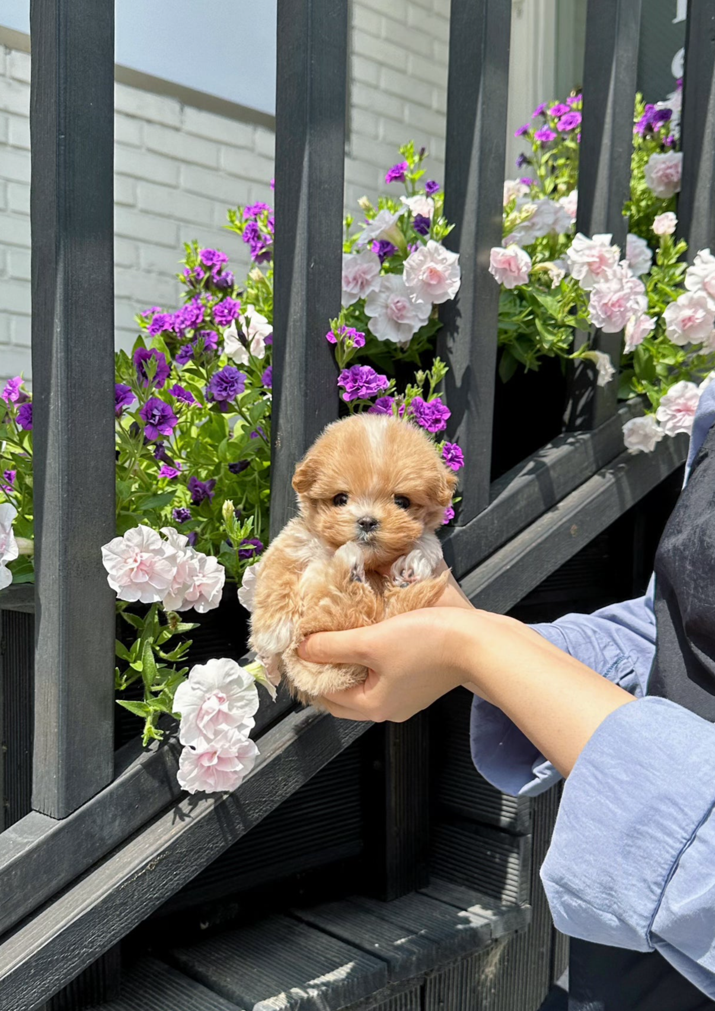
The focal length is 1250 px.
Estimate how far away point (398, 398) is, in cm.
91.1
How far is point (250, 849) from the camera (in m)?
1.012
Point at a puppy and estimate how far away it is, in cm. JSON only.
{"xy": [351, 545], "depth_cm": 68.6}
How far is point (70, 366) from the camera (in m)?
0.771
